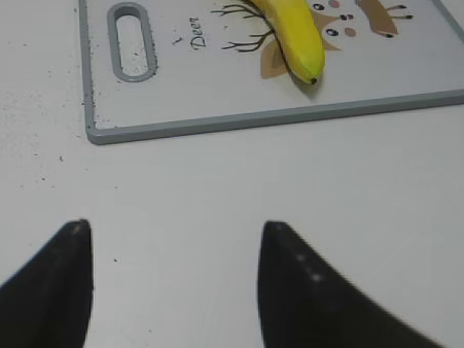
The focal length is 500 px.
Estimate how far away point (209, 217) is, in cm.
36.7
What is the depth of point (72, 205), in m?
0.378
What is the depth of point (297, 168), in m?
0.391
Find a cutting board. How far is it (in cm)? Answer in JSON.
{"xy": [178, 62], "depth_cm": 46.3}
